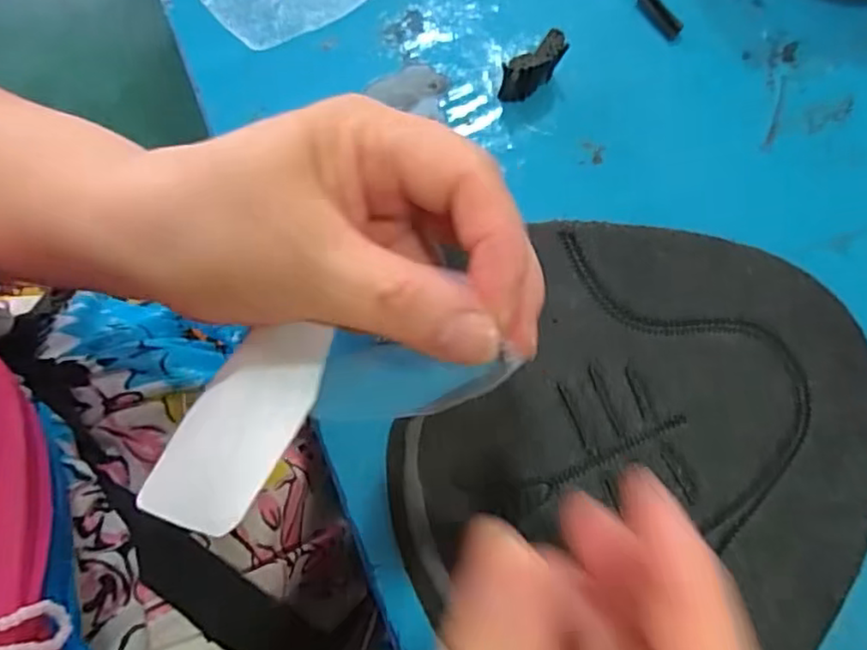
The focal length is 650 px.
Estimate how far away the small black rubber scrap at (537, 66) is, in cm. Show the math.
Endpoints: (497, 95), (568, 43)
True size ≈ 3.7 cm
Size in the image = √((568 − 497)² + (95 − 43)²) = 88 px
Depth = focal length × true size / size in the image = 650 × 3.7 / 88 = 27.3 cm
